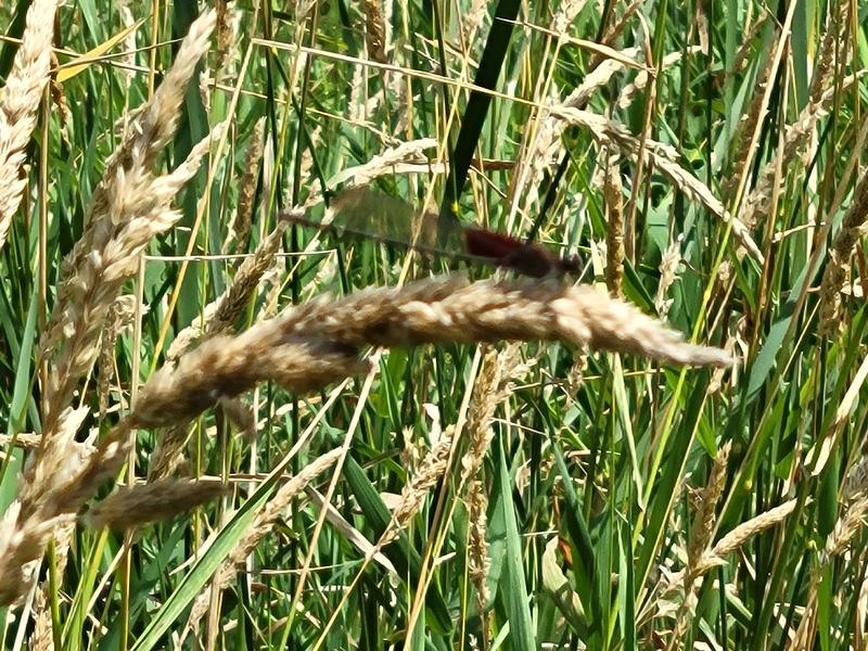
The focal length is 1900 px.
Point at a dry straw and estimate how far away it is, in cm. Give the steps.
Location: (403, 323)
Edge pixels: (142, 388), (719, 349)
Size in pixels = √((719 - 142)² + (388 - 349)²) = 578 px
Actual size ≈ 8.3 cm
Distance = focal length · actual size / size in pixels = 1900 · 8.3 / 578 = 27.3 cm
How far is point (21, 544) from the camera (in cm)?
26.9
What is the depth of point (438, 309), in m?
0.275
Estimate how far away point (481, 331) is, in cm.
27.3
